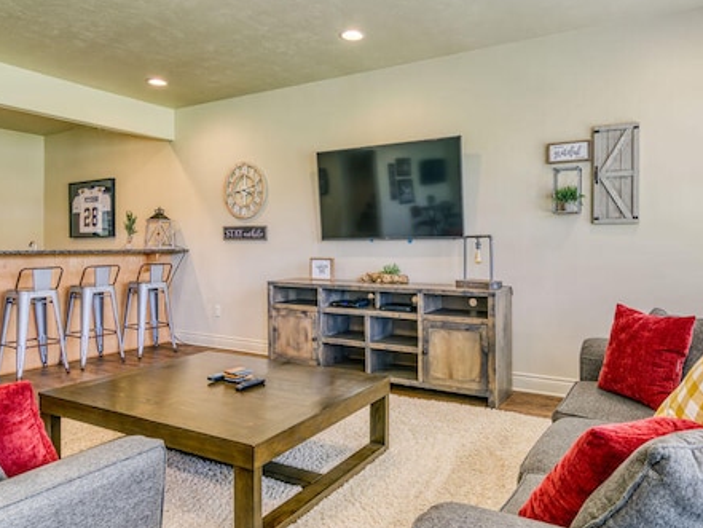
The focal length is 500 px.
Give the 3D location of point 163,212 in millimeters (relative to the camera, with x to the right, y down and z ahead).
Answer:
(-2116, -587, 5964)

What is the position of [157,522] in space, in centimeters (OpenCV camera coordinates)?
(-48, 65, 133)

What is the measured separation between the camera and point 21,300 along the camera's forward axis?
441 cm

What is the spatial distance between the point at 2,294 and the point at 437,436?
401cm

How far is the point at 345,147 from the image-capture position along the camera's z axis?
4.63 m

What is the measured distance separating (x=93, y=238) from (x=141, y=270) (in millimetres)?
1597

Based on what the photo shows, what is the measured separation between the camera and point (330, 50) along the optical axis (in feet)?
13.1

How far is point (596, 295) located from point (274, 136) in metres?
3.33

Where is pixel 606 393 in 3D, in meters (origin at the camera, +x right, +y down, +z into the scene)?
(1.16, 0.59, 2.20)

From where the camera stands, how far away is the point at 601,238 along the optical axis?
3463 mm

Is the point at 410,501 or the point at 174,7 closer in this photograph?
the point at 410,501

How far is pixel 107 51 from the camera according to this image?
4.11 metres

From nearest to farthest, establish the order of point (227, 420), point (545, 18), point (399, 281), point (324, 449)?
point (227, 420), point (324, 449), point (545, 18), point (399, 281)

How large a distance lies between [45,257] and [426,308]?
3667mm

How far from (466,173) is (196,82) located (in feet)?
8.82

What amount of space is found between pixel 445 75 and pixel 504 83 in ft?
1.68

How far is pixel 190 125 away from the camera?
5691 mm

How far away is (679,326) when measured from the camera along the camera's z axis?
2.11 m

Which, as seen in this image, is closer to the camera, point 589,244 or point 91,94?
point 589,244

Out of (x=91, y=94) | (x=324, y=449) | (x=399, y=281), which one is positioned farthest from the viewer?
(x=91, y=94)

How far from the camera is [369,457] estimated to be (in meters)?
2.59

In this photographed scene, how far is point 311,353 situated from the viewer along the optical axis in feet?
14.2
